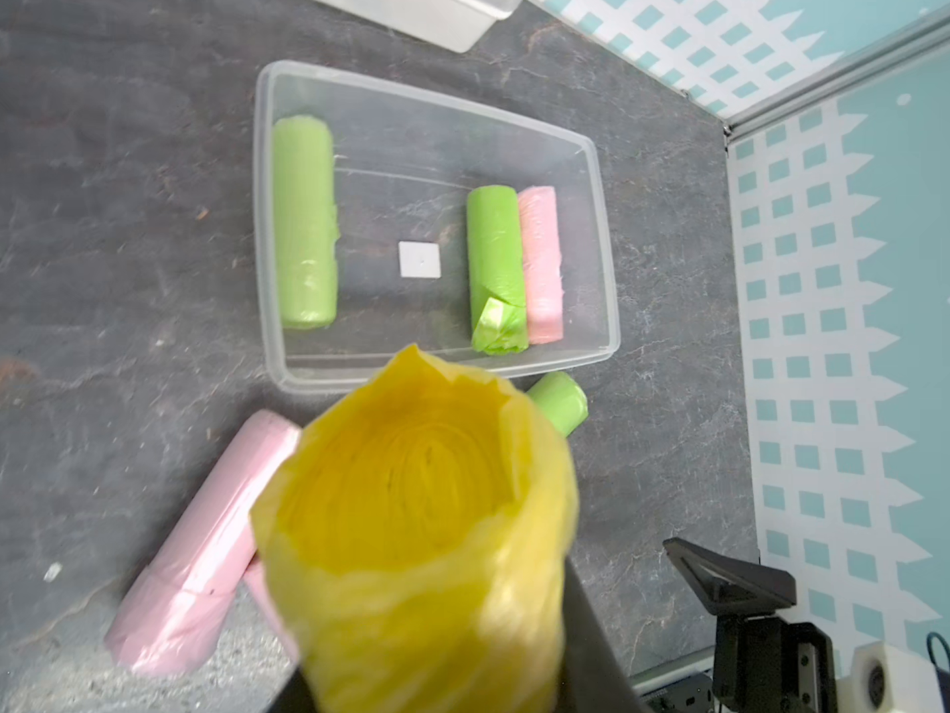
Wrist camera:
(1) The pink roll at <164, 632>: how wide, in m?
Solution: About 0.048 m
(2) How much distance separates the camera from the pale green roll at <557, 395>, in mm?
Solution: About 425 mm
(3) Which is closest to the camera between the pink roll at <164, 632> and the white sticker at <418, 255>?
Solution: The pink roll
